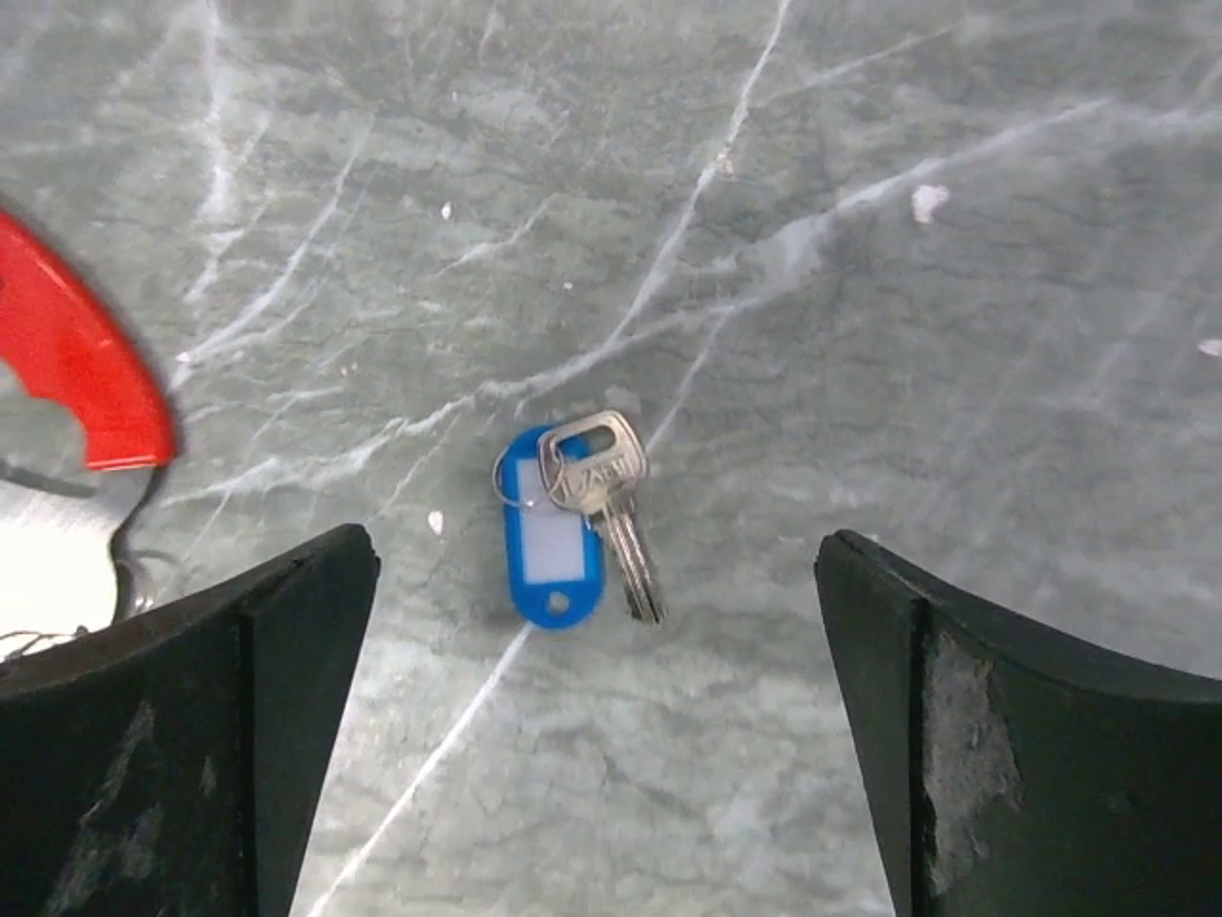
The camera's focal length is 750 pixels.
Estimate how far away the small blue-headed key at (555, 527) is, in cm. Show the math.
Physical size: about 2.0 cm
Endpoints: (505, 532), (587, 524)
Size in pixels = sqrt((587 - 505)^2 + (532 - 524)^2) = 82 px
Distance = focal length * physical size / size in pixels = 750 * 2.0 / 82 = 18.3 cm
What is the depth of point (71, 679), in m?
0.065
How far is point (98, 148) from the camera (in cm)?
18.2
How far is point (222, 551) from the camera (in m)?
0.185
